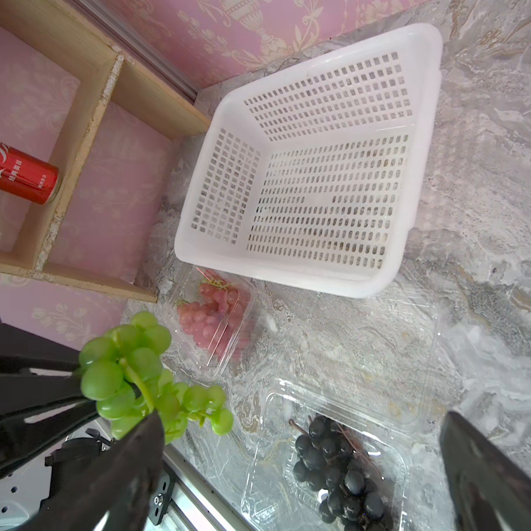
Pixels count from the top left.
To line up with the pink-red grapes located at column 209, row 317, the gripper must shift left.
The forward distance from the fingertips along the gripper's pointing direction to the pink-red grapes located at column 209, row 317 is two hundred ninety-eight millimetres.
